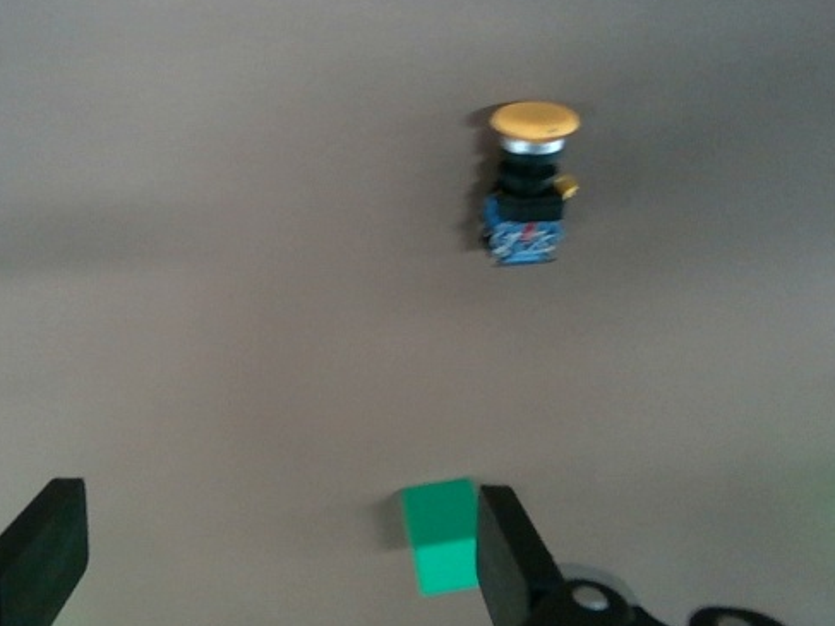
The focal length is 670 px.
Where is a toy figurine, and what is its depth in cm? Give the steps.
Pixel: (522, 210)
Edges: (523, 263), (538, 101)
Size in pixels = √((538 − 523)² + (263 − 101)²) = 163 px
Actual size ≈ 8.2 cm
Depth = focal length × actual size / size in pixels = 670 × 8.2 / 163 = 33.7 cm
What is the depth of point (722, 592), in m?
0.553
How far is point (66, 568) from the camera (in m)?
0.140
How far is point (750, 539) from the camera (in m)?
0.521
